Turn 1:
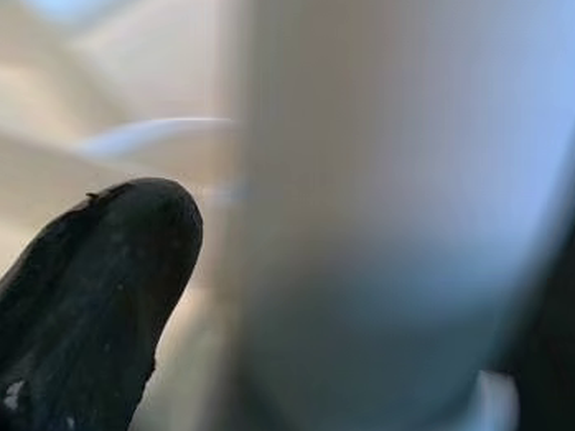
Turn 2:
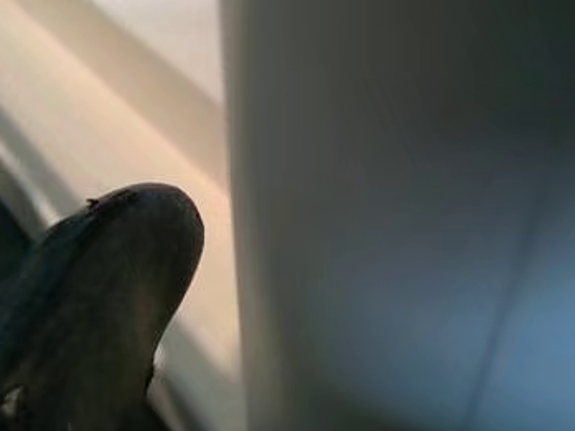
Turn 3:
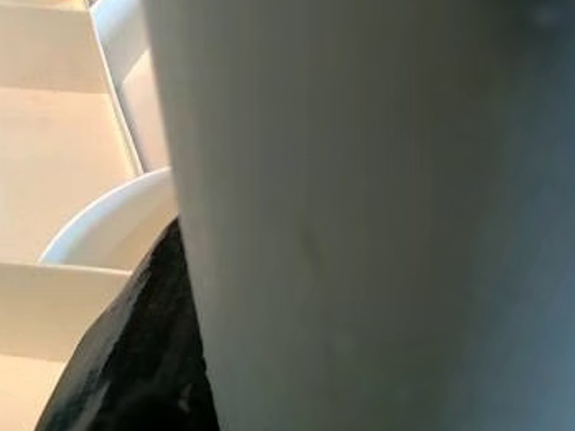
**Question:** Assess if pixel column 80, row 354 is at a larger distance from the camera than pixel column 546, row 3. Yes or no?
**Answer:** yes

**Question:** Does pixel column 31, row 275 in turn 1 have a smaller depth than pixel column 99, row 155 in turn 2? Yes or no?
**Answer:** yes

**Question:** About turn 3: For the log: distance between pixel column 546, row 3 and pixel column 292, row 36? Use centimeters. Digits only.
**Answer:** 1.8

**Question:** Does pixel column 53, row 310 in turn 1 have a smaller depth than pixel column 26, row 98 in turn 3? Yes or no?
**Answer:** yes

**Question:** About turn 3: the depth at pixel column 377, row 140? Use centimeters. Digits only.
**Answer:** 4.8

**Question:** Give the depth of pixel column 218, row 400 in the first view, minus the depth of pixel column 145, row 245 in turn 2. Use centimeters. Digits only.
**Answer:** 2.1

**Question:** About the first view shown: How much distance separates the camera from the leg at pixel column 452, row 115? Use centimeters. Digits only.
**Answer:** 6.1

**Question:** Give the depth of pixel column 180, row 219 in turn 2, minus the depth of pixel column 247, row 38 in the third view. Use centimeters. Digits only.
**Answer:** 4.6

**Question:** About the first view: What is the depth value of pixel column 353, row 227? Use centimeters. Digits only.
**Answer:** 7.0

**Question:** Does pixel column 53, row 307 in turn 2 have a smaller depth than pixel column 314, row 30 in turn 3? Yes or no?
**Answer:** no

